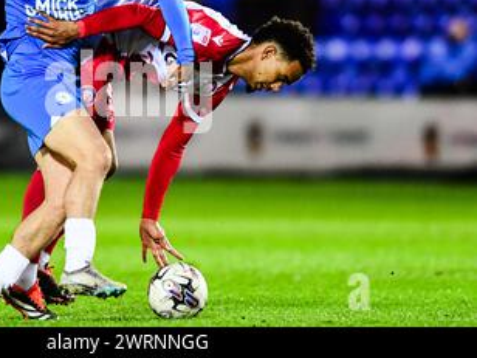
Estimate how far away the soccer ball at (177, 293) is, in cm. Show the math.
Edge pixels: (147, 290), (208, 290)
Real span ≈ 30.5 cm
Apparent span = 208 - 147 = 61 px
Focal length ≈ 3010 px
Distance = focal length × real span / apparent span = 3010 × 30.5 / 61 = 1505.0 cm
